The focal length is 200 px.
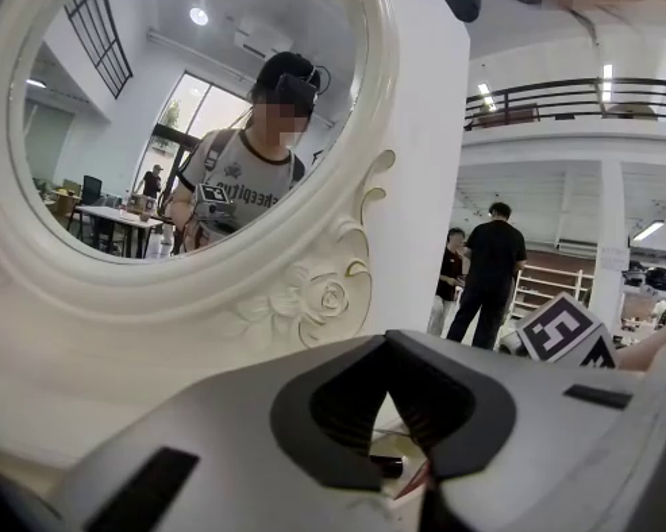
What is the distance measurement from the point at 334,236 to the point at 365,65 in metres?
0.261

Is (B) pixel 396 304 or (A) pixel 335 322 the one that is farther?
(B) pixel 396 304

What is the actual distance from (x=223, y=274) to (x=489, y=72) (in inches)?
134.89

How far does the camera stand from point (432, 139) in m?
0.373

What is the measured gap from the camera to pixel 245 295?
0.210m

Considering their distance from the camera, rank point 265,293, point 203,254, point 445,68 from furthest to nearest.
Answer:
point 445,68, point 265,293, point 203,254

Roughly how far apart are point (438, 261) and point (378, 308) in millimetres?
248

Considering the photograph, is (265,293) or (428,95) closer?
(265,293)

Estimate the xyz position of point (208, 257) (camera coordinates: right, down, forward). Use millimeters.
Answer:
(-116, -6, 182)

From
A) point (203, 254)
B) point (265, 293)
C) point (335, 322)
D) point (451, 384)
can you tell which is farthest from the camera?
point (335, 322)

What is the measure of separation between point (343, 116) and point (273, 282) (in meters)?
0.222

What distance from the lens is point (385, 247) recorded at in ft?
1.175

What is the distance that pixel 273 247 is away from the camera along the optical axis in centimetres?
20.5

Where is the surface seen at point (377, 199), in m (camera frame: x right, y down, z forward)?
(0.062, -0.095, 0.272)

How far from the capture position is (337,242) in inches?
10.02

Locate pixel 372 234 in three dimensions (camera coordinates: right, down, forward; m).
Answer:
(0.065, -0.053, 0.331)

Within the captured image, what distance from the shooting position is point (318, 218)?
22.5 centimetres

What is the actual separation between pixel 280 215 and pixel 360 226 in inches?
4.31

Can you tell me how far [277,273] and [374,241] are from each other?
0.181 m

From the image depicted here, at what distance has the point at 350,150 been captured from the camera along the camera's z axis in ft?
0.730

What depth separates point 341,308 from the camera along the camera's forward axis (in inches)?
10.45

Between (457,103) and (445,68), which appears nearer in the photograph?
(445,68)

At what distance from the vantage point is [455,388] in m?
0.060
